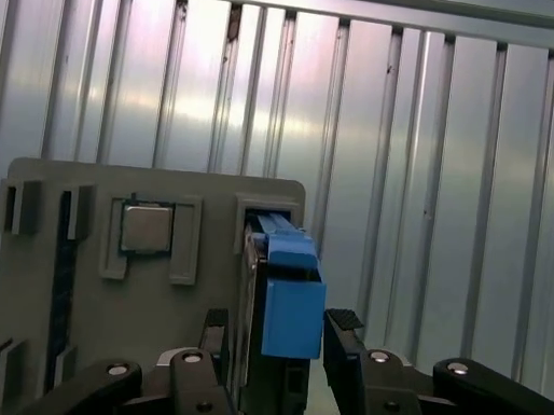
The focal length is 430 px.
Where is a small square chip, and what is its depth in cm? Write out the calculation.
Location: (147, 227)
Edge pixels: (145, 254), (148, 203)
Span in pixels = sqrt((148 - 145)^2 + (254 - 203)^2) = 51 px
True span ≈ 3.4 cm
Distance from the camera = focal length * true span / span in pixels = 430 * 3.4 / 51 = 28.7 cm
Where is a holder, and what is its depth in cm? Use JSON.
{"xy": [46, 330], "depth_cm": 26.6}
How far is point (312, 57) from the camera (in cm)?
31.3
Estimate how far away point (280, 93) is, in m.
0.311
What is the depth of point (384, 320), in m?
0.308
